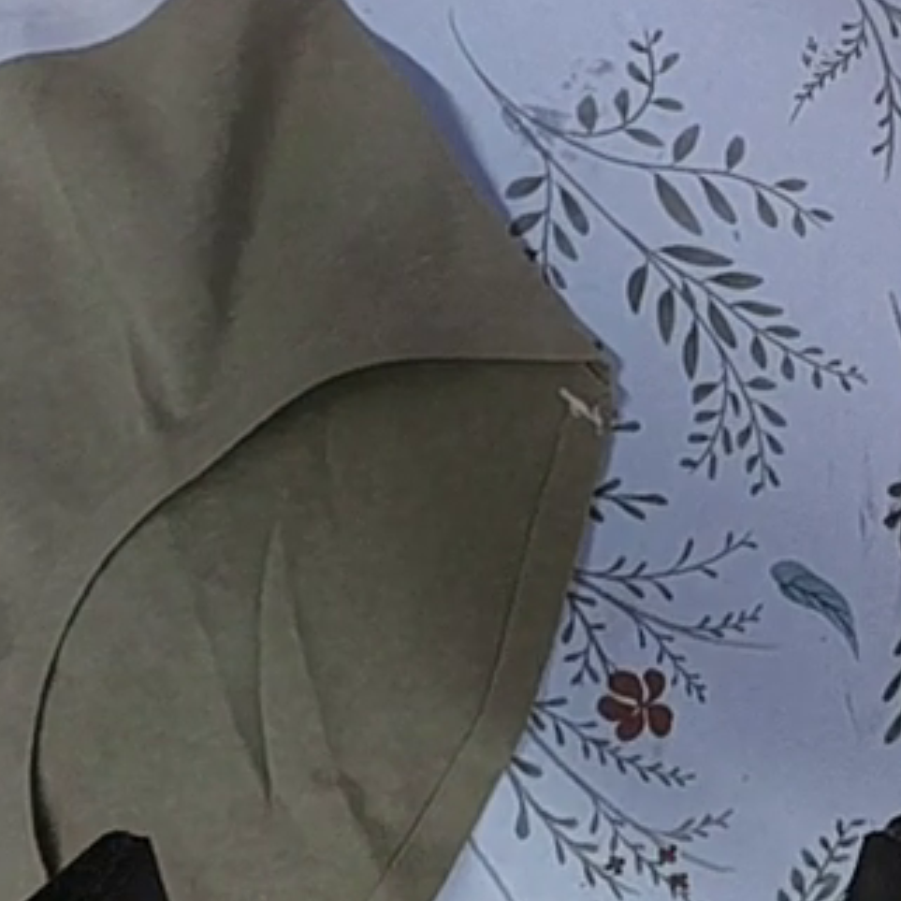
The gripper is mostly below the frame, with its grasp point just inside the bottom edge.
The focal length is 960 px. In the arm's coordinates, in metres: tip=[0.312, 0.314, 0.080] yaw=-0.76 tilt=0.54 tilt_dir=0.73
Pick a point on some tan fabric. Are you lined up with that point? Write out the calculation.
Tan fabric: pixel (152, 366)
Spot straight below the gripper: (491, 726)
Error right in the picture ≈ -0.059 m
Error up in the picture ≈ 0.065 m
Picture right, in the arm's axes = (cos(yaw), sin(yaw)) = (cos(-0.76), sin(-0.76)) = (0.725, -0.689)
Picture up, in the arm's axes = (-sin(yaw), cos(yaw)) = (0.689, 0.725)
Move = error right × picture right + error up × picture up = -0.059 × (0.725, -0.689) + 0.065 × (0.689, 0.725) = (0.002, 0.088) m
Goal = tip + move = (0.312, 0.314) + (0.002, 0.088) = (0.314, 0.402) m
Distance to move = √(0.002² + 0.088²) = 0.088 m
Lined up (within 0.02 m)? 0.088 ≥ 0.02, so no
